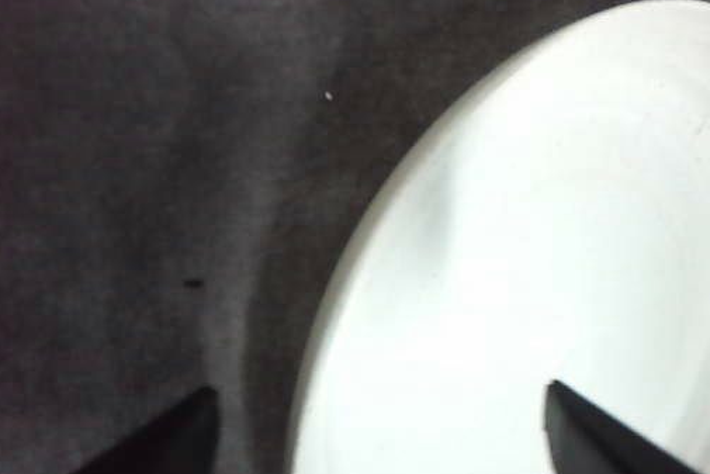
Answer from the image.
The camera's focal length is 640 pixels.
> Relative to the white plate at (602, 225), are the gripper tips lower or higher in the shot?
In the shot, the gripper tips appear lower than the white plate at (602, 225).
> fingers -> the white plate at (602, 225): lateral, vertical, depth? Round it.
The fingertips need to go 0.06 m to the right, 0.01 m up and 0.07 m forward.
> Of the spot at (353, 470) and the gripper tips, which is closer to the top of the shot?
The gripper tips are nearer the top of the shot than the spot at (353, 470).
